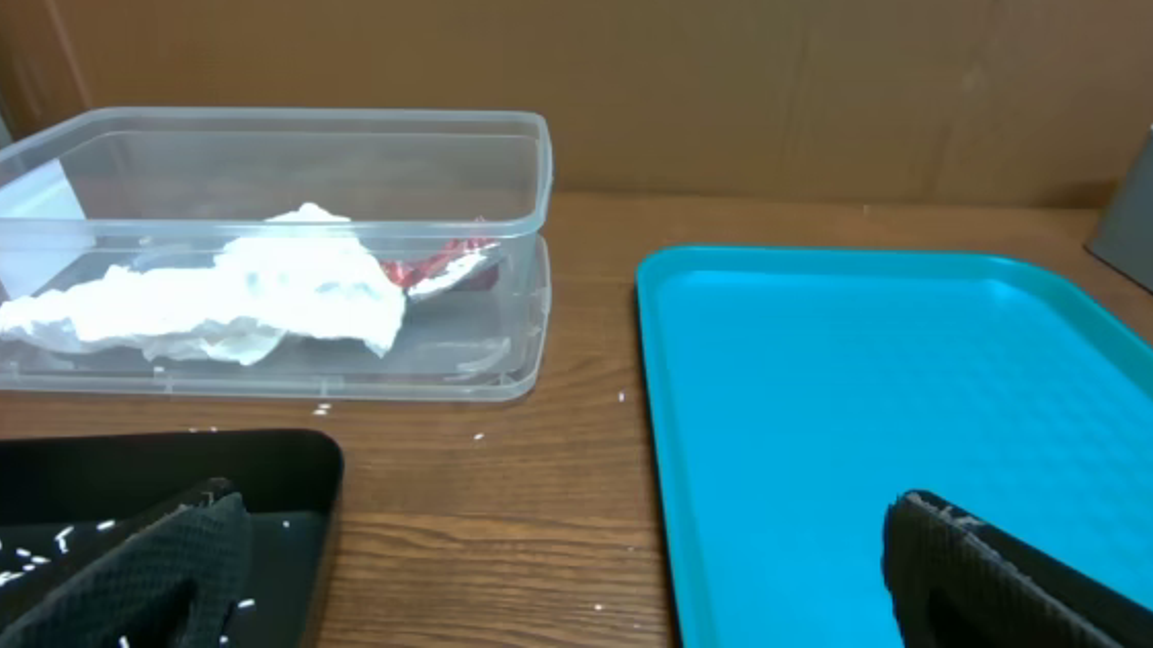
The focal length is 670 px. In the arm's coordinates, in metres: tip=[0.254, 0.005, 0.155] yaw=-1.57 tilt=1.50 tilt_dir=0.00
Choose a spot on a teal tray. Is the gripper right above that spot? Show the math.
Teal tray: pixel (866, 374)
Where the gripper would land: below the image
Gap right in the image ≈ 0.180 m
Gap up in the image ≈ 0.244 m
Image right, in the arm's axes = (cos(yaw), sin(yaw)) = (cos(-1.57), sin(-1.57)) = (0.001, -1.000)
Image up, in the arm's axes = (-sin(yaw), cos(yaw)) = (1.000, 0.001)
Move = gap right · image right + gap up · image up = 0.180 · (0.001, -1.000) + 0.244 · (1.000, 0.001) = (0.244, -0.180) m
Goal = tip + move = (0.254, 0.005) + (0.244, -0.180) = (0.498, -0.175) m
Length of the move = √(0.244² + (-0.180)²) = 0.303 m
Lined up (within 0.02 m)? 0.303 ≥ 0.02, so no
